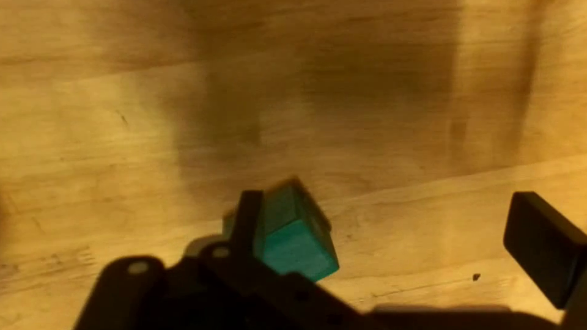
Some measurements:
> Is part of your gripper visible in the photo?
Yes, dark parts of my gripper are visible.
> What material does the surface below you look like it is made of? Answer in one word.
Wood
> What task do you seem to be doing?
Picking up or placing an object
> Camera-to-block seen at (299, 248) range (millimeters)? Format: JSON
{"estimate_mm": 176}
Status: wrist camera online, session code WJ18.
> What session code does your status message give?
The session code is WJ18.
